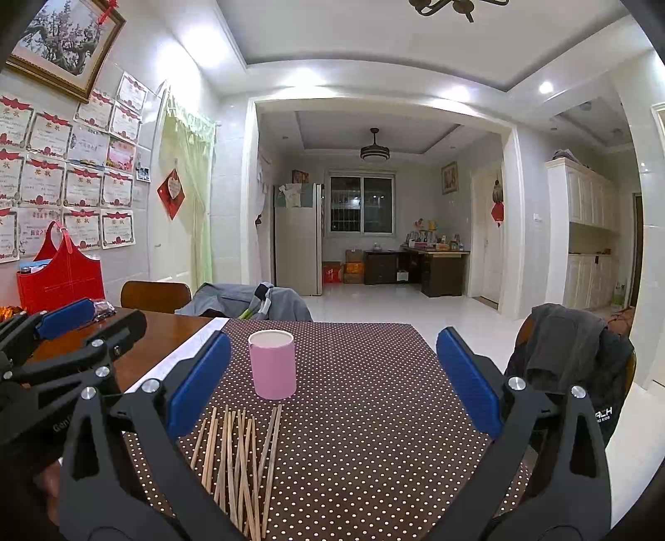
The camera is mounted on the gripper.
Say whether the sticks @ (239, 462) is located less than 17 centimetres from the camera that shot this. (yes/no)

No.

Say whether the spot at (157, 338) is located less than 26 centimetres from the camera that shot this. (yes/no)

No.

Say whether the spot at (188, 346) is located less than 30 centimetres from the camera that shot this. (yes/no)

No.

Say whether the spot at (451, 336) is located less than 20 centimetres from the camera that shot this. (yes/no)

Yes.

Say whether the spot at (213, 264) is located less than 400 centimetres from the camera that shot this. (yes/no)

Yes.

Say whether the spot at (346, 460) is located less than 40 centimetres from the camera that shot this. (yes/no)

Yes.

